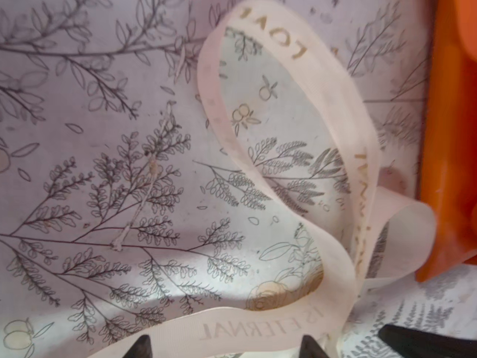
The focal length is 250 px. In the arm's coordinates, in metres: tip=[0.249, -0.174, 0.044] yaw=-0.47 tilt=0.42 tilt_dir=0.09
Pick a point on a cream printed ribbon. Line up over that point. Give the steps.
Cream printed ribbon: at (221, 330)
Going straight down, the gripper lands at: (198, 294)
Offset right in the image ≈ 0.009 m
Offset up in the image ≈ -0.015 m
Image right, in the arm's axes = (cos(yaw), sin(yaw)) = (cos(-0.47), sin(-0.47)) = (0.892, -0.453)
Image up, in the arm's axes = (-sin(yaw), cos(yaw)) = (0.453, 0.892)
Move = offset right · image right + offset up · image up = 0.009 · (0.892, -0.453) + (-0.015) · (0.453, 0.892) = (0.001, -0.017) m
Target = tip + move = (0.249, -0.174) + (0.001, -0.017) = (0.250, -0.191) m
Length of the move = √(0.001² + (-0.017)²) = 0.017 m
Lined up before moving (within 0.02 m)? 0.017 < 0.02, so yes
